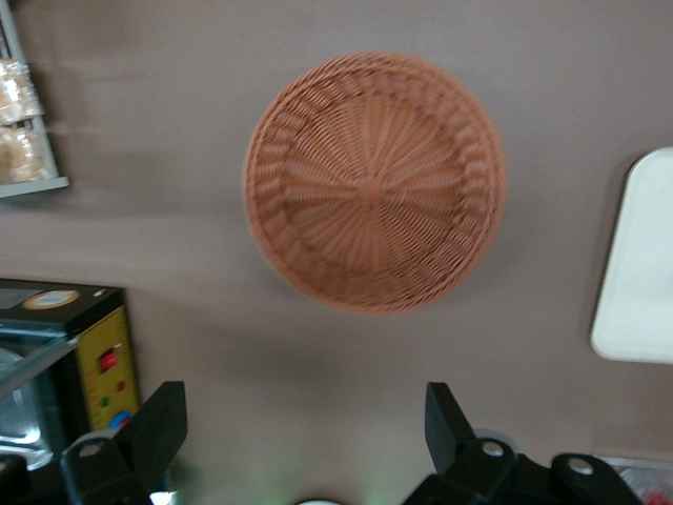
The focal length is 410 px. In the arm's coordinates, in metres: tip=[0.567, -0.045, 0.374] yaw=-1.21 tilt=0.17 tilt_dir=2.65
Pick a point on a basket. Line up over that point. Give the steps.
Basket: pixel (373, 184)
Going straight down, the gripper lands at: (365, 219)
Offset right in the picture: about 0.010 m
Offset up in the picture: about 0.044 m
Picture right, in the arm's axes = (cos(yaw), sin(yaw)) = (cos(-1.21), sin(-1.21)) = (0.353, -0.936)
Picture up, in the arm's axes = (-sin(yaw), cos(yaw)) = (0.936, 0.353)
Move = offset right * picture right + offset up * picture up = 0.010 * (0.353, -0.936) + 0.044 * (0.936, 0.353) = (0.045, 0.006) m
Target = tip + move = (0.567, -0.045) + (0.045, 0.006) = (0.612, -0.039) m
Length of the move = sqrt(0.045^2 + 0.006^2) = 0.045 m
Lined up before the move (within 0.02 m)? 0.045 >= 0.02, so no
